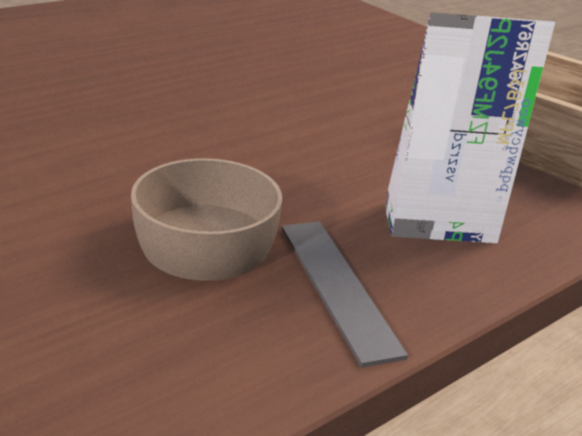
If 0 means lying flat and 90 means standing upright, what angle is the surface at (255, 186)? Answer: About 87 deg
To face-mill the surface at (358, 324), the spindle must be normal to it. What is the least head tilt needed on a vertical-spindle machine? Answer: About 0 deg
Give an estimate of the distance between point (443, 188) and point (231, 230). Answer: About 13.9 cm
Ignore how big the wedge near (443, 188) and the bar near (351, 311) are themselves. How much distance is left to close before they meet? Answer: About 4.1 cm
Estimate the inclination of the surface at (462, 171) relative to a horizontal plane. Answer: About 90 deg
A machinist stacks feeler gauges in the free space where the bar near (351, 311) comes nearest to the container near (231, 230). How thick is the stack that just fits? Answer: About 1.0 cm
